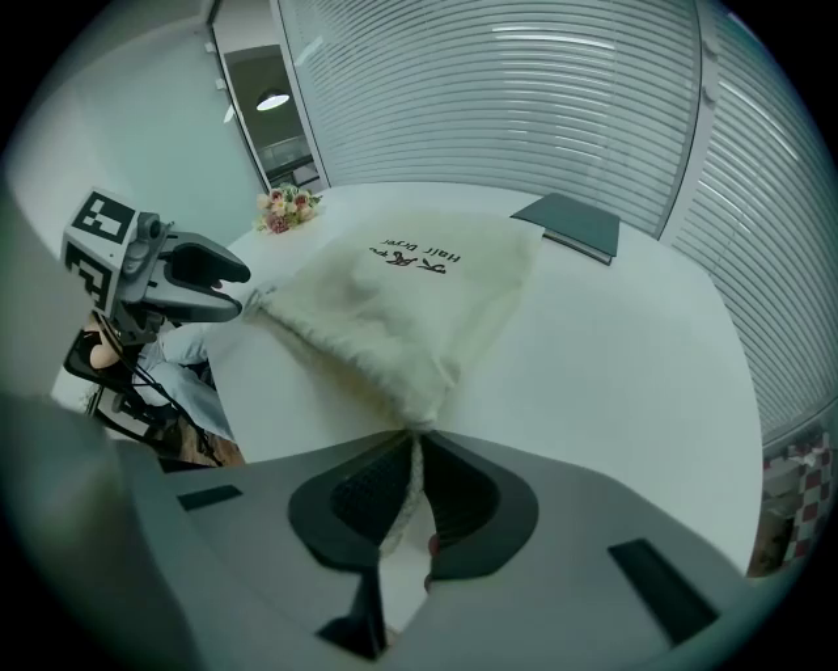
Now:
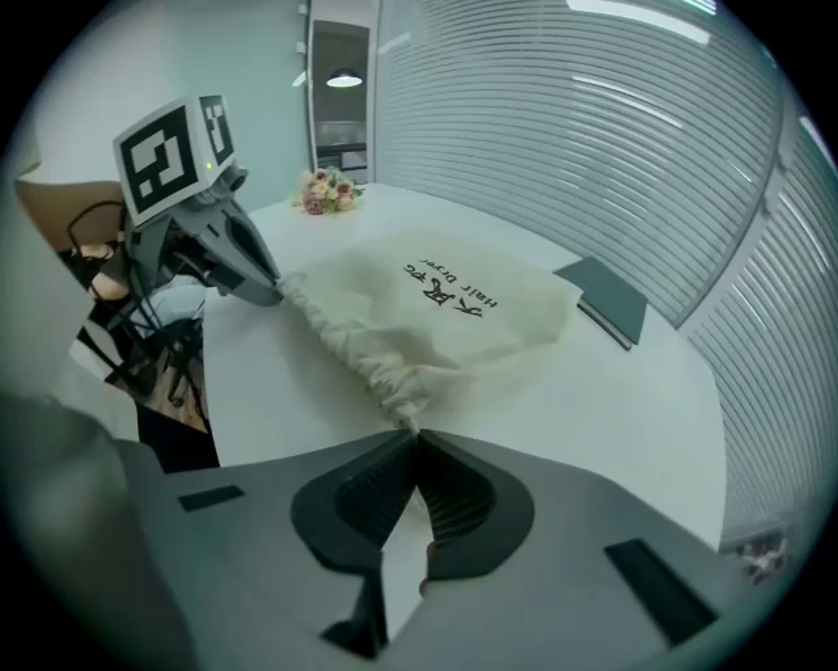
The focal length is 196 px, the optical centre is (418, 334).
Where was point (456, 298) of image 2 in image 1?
[419, 259]
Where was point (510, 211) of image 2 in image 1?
[463, 174]
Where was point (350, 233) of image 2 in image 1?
[316, 238]
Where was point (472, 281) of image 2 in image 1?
[432, 244]
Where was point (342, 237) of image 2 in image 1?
[310, 243]
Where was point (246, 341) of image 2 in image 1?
[246, 354]
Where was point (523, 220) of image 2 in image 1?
[478, 179]
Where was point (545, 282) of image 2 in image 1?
[506, 227]
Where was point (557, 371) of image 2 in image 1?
[535, 298]
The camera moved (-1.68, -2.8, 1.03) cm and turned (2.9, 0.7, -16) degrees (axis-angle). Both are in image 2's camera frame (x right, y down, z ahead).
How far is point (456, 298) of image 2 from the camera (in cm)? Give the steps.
In image 1: (419, 259)
Lens distortion: small
Corrected for the turn = (419, 259) rotated by (-2.9, -0.7, 16) degrees = (436, 273)
Disparity in y = 273 - 298 = -25 px
Pixels from centre = 273 - 334 = -61 px
Depth = (focal length × move down - pixels from centre × move ahead) / disparity = (196 × (-2.8) - (-61) × 1.03) / (-25) = (-548.8 - (-62.83)) / (-25) = -485.97 / (-25) = 19.4 cm
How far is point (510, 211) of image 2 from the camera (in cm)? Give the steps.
In image 1: (463, 174)
Lens distortion: too large to triangulate
Depth ≈ 41.6 cm
